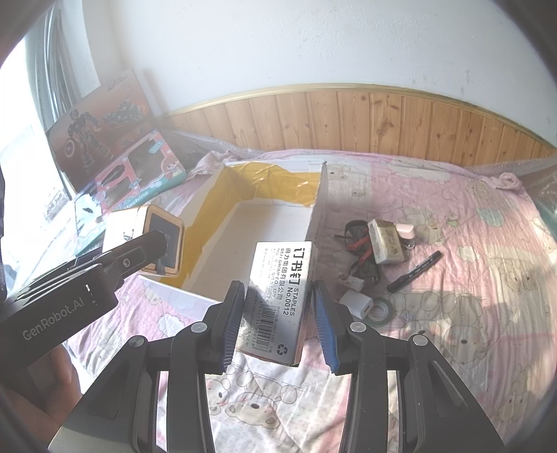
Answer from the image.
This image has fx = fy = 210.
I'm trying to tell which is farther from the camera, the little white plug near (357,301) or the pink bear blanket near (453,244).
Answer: the pink bear blanket
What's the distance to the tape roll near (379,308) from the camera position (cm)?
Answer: roughly 29 centimetres
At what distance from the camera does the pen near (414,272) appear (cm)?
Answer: roughly 30 centimetres
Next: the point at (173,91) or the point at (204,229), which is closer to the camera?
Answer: the point at (204,229)
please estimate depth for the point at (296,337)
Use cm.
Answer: roughly 10 centimetres
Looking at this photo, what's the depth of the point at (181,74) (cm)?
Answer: roughly 57 centimetres
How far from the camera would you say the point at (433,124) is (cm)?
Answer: roughly 43 centimetres
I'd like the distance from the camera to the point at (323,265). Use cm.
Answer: roughly 37 centimetres
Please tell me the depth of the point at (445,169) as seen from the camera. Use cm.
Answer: roughly 49 centimetres
